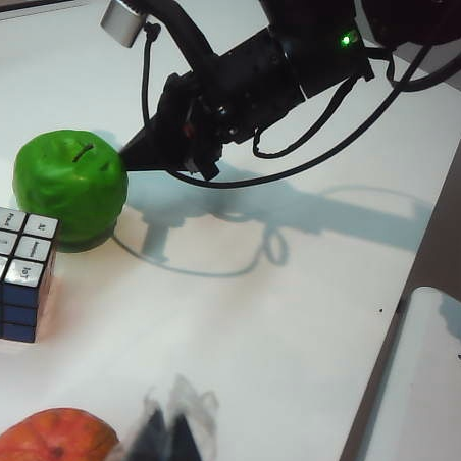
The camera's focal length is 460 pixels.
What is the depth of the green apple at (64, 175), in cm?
31.2
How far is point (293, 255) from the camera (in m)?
0.430
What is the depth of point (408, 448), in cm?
33.1
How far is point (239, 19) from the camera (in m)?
0.807
